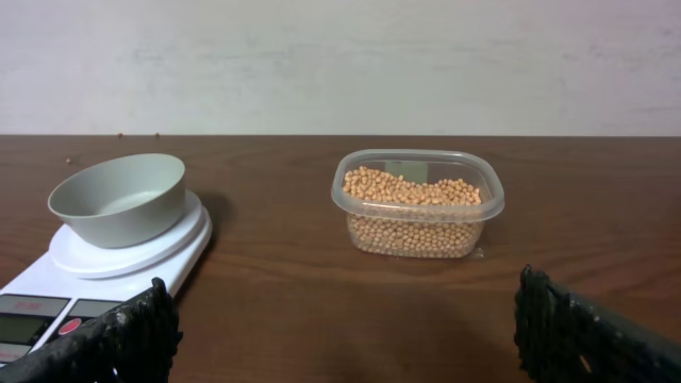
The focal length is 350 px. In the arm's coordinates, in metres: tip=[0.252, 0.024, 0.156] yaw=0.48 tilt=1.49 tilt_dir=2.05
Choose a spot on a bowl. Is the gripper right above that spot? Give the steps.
Bowl: pixel (117, 201)
Going straight down, the gripper lands: below the image
Gap right in the image ~ -0.247 m
Gap up in the image ~ 0.255 m
Image right, in the arm's axes = (cos(yaw), sin(yaw)) = (cos(0.48), sin(0.48)) = (0.887, 0.462)
Image up, in the arm's axes = (-sin(yaw), cos(yaw)) = (-0.462, 0.887)
Move = gap right * image right + gap up * image up = -0.247 * (0.887, 0.462) + 0.255 * (-0.462, 0.887) = (-0.337, 0.112) m
Target = tip + move = (0.252, 0.024) + (-0.337, 0.112) = (-0.085, 0.136) m
Length of the move = sqrt((-0.337)**2 + 0.112**2) = 0.355 m
Lined up (within 0.02 m)? 0.355 >= 0.02, so no
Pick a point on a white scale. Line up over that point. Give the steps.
White scale: pixel (83, 278)
Going straight down, the gripper lands: below the image
Gap right in the image ~ -0.234 m
Gap up in the image ~ 0.161 m
Image right, in the arm's axes = (cos(yaw), sin(yaw)) = (cos(0.48), sin(0.48)) = (0.887, 0.462)
Image up, in the arm's axes = (-sin(yaw), cos(yaw)) = (-0.462, 0.887)
Move = gap right * image right + gap up * image up = -0.234 * (0.887, 0.462) + 0.161 * (-0.462, 0.887) = (-0.282, 0.035) m
Target = tip + move = (0.252, 0.024) + (-0.282, 0.035) = (-0.030, 0.059) m
Length of the move = sqrt((-0.282)**2 + 0.035**2) = 0.284 m
Already lined up (within 0.02 m)? 0.284 >= 0.02, so no
